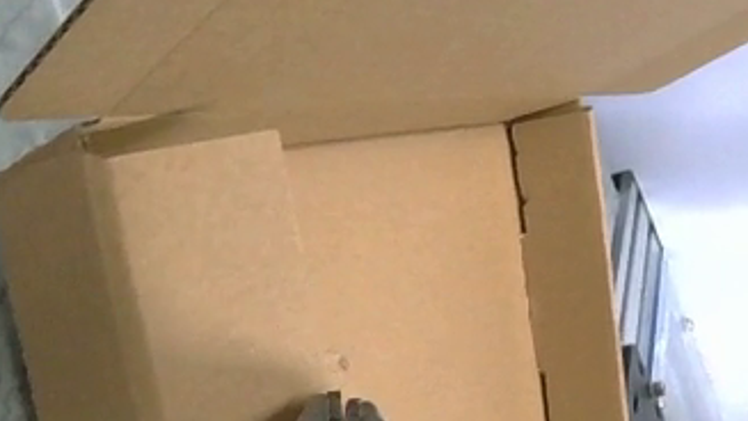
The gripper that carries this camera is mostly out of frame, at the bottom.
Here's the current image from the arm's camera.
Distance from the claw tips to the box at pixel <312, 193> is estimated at 76 millimeters.
